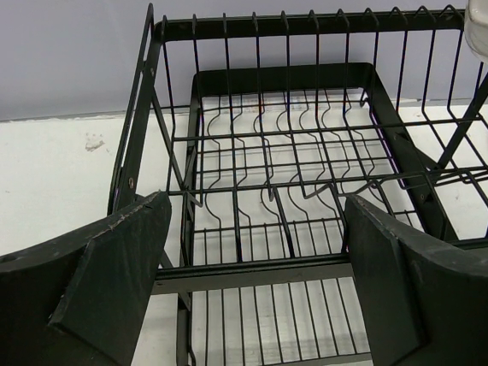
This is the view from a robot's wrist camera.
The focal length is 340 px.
Question: What's the distance between the gripper's fingertips and the rack near [259, 250]? Reply in plain English.
Answer: Distance from the claw tips to the rack near [259, 250] is estimated at 25.6 cm.

